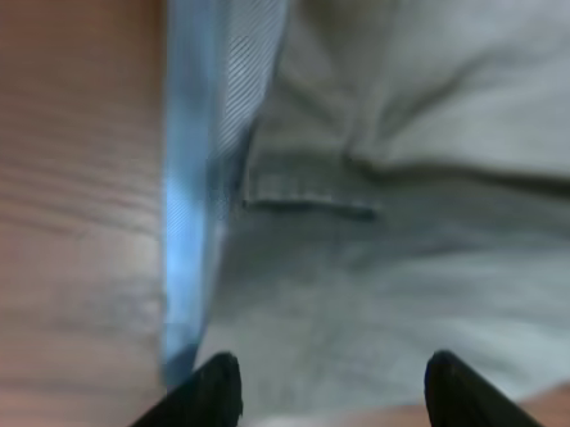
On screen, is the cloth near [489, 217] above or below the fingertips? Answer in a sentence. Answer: In the picture, the cloth near [489, 217] is above the fingertips.
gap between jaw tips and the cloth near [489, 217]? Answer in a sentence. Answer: It's 5.4 in.
